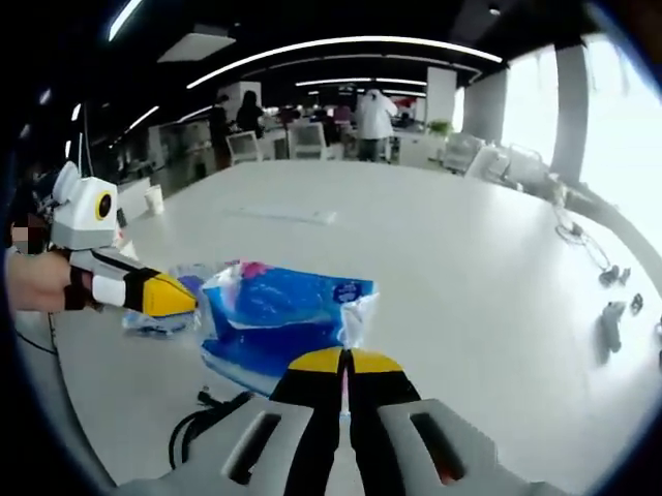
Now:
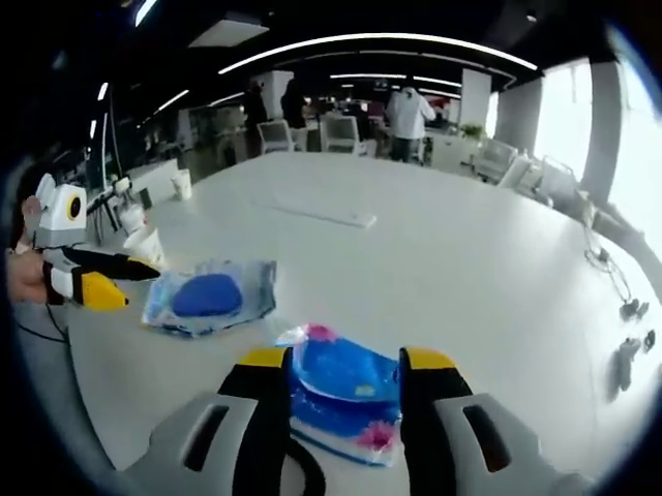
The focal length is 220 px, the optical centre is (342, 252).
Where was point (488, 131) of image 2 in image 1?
[455, 126]
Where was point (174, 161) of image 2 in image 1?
[146, 180]
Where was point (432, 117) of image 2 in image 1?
[399, 117]
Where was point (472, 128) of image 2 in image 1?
[438, 124]
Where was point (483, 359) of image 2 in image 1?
[454, 333]
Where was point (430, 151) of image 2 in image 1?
[398, 150]
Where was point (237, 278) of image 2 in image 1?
[207, 278]
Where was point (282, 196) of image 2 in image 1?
[250, 202]
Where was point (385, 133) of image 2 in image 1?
[352, 136]
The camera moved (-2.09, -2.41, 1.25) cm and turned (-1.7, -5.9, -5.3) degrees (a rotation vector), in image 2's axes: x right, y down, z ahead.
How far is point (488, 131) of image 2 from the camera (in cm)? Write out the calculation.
Match in image 1: (455, 126)
Lens distortion: too large to triangulate
Depth by eye ≈ 378.2 cm
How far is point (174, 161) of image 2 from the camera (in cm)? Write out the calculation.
Match in image 1: (146, 180)
Lens distortion: too large to triangulate
Depth by eye ≈ 142.9 cm
